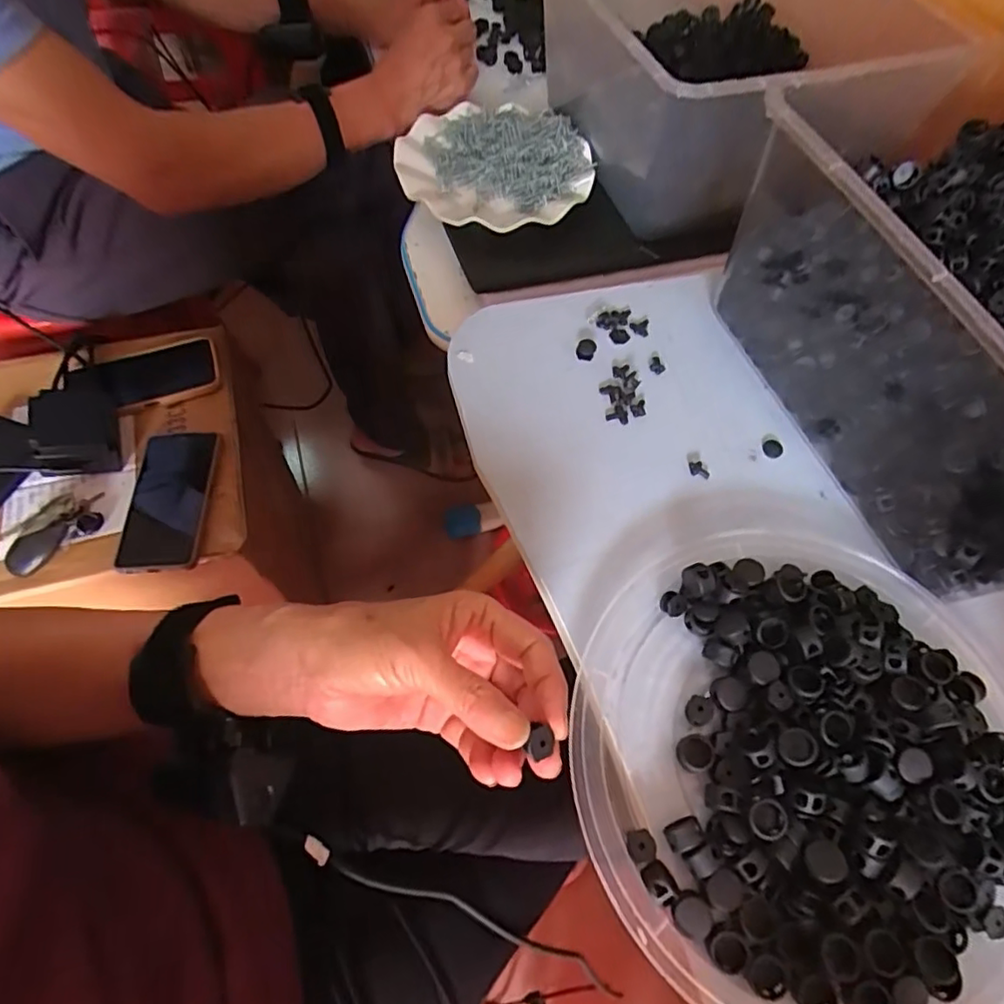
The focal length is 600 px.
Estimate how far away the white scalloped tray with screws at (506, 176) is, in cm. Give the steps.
Endpoints: (393, 163), (595, 173)
Actual size: about 19.3 cm
Size in the image = sqrt((595 - 393)^2 + (173 - 163)^2) = 202 px
Depth = focal length * actual size / size in the image = 600 * 19.3 / 202 = 57.3 cm
